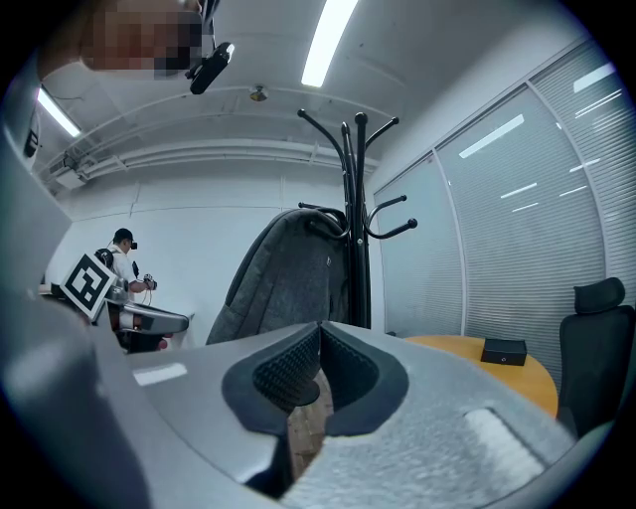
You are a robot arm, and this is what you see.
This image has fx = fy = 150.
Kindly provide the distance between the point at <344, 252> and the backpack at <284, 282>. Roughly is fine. 16 cm
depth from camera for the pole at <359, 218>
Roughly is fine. 32 cm
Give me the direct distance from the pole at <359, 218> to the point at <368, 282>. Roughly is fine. 15 cm
